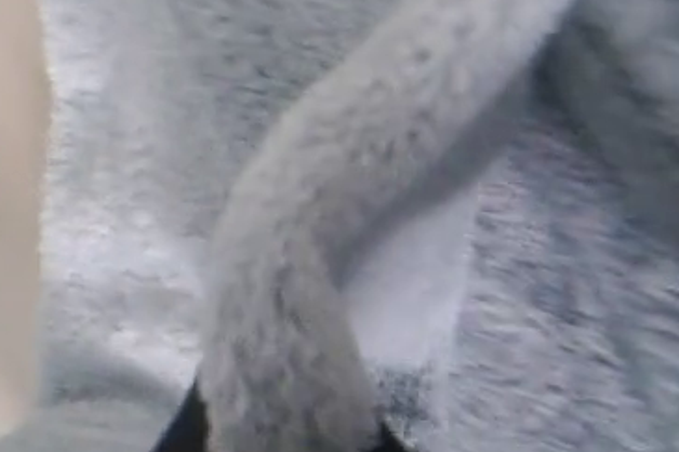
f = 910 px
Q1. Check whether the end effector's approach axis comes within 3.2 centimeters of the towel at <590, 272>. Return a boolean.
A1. false

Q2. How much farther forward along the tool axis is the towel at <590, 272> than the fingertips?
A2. It's 12 millimeters.

